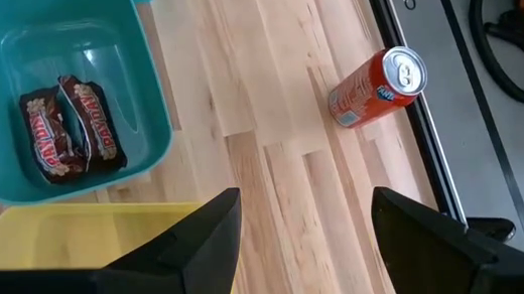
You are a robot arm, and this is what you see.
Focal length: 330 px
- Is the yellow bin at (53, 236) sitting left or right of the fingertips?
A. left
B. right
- A
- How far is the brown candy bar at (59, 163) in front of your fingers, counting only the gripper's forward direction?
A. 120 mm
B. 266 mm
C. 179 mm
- C
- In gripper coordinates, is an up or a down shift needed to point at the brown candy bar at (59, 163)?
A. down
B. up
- A
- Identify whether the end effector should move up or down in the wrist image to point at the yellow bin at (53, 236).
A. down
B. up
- A
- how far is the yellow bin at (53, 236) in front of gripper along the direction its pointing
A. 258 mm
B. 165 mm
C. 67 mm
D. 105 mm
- B
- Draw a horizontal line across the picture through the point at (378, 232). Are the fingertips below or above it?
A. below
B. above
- B
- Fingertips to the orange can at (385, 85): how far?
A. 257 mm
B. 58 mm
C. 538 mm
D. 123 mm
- A
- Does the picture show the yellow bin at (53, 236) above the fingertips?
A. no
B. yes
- A
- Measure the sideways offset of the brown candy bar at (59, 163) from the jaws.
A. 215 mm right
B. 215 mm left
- B
